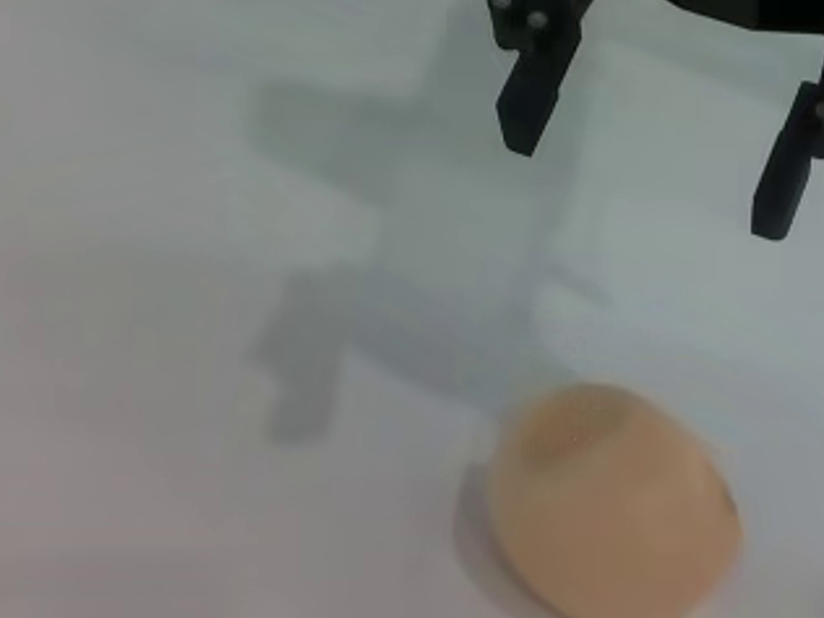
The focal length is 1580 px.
Moving the pastry the greatest distance sideways to touch a side border, which border, left or right, would it touch?
left

The pastry sits toward which compass direction, east or west, if this photo was taken with the camera level and looking north?
east

